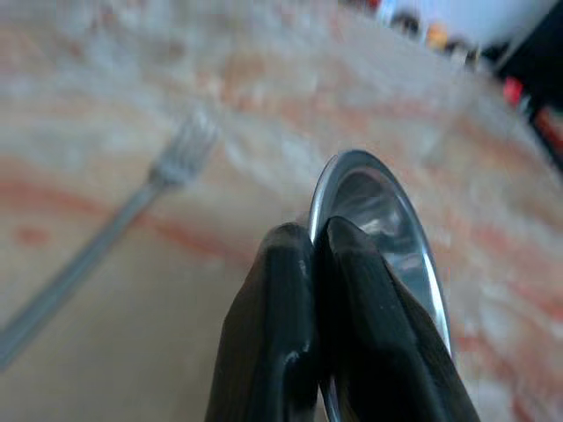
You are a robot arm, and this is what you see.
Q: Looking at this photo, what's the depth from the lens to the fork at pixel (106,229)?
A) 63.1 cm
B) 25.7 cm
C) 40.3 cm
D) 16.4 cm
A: D
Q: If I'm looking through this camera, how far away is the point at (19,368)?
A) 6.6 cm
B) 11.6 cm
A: B
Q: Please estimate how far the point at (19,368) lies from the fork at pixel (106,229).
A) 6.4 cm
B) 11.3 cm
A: A
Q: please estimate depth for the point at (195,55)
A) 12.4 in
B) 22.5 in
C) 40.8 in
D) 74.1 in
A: A
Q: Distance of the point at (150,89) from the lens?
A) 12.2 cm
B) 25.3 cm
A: B
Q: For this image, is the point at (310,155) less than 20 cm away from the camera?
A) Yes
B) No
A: B
